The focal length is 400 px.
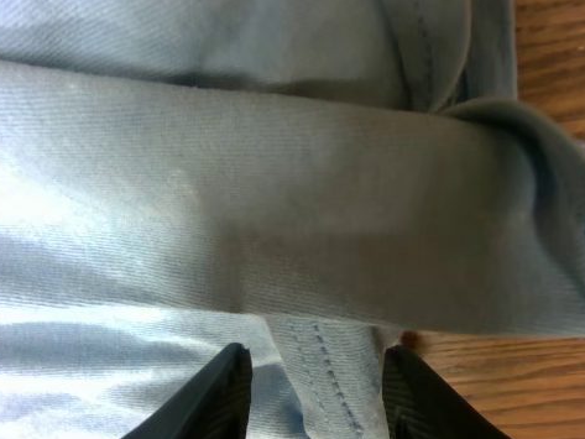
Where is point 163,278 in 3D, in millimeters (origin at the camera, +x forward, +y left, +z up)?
(94, 30, -14)

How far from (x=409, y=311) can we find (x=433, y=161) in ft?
0.089

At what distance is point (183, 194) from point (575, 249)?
69 millimetres

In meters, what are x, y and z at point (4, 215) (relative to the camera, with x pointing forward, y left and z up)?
(0.097, 0.067, 0.001)

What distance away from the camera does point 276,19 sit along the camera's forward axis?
0.071 meters

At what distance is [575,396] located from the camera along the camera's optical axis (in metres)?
0.123

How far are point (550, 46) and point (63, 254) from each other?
0.385ft

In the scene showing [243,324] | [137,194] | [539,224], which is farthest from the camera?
[243,324]

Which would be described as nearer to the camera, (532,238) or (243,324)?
(532,238)

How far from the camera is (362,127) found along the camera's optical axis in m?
0.068

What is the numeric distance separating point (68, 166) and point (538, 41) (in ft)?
0.320

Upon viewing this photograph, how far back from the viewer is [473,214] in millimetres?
69

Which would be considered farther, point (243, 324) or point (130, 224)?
point (243, 324)

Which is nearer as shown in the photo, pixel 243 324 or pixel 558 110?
pixel 558 110

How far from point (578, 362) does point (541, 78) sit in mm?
88

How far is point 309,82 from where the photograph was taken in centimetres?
7.4

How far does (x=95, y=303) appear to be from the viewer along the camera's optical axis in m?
0.104

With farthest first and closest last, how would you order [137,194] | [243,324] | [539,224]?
[243,324] > [137,194] > [539,224]

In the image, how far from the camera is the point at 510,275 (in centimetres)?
6.5

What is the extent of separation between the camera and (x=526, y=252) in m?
0.064

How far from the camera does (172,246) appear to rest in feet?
0.297

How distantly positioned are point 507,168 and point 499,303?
23 mm

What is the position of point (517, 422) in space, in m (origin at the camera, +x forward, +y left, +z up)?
(0.133, -0.077, -0.070)
